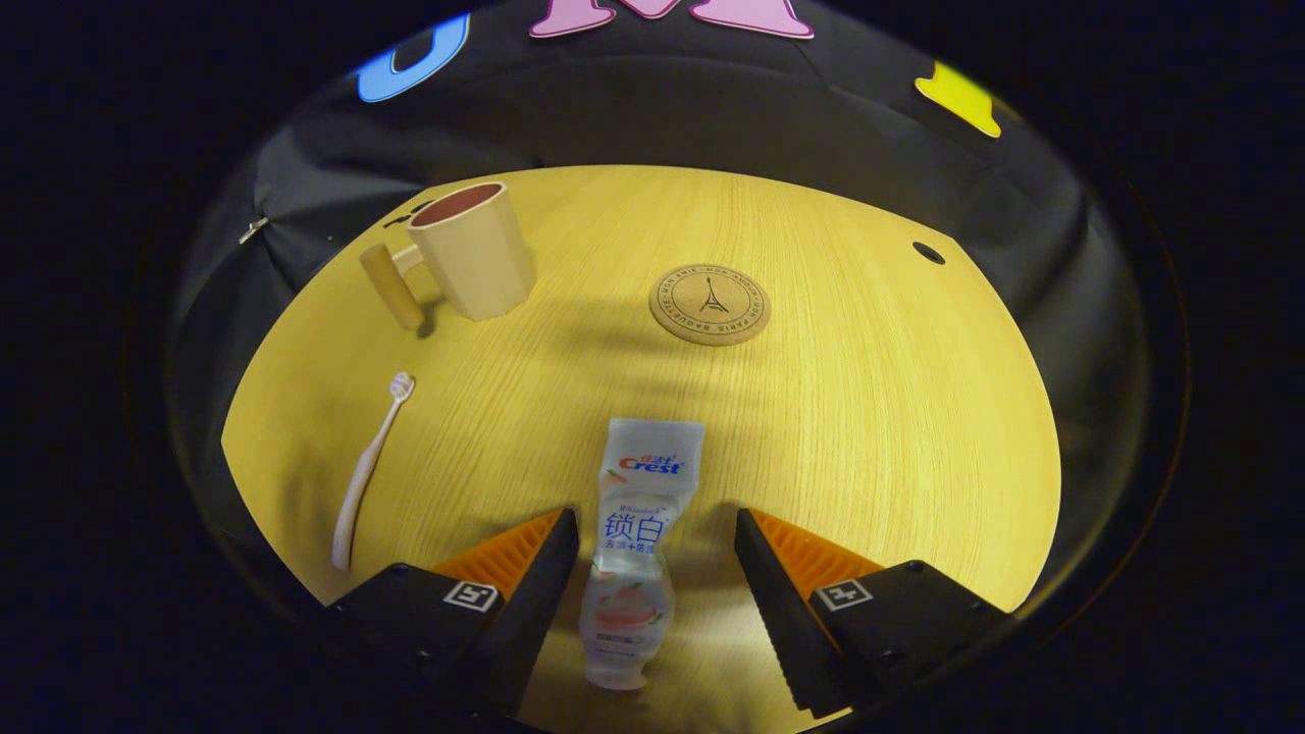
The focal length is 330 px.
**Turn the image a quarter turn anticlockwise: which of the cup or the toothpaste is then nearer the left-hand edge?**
the cup

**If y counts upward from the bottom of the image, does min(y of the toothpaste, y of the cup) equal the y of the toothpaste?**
yes

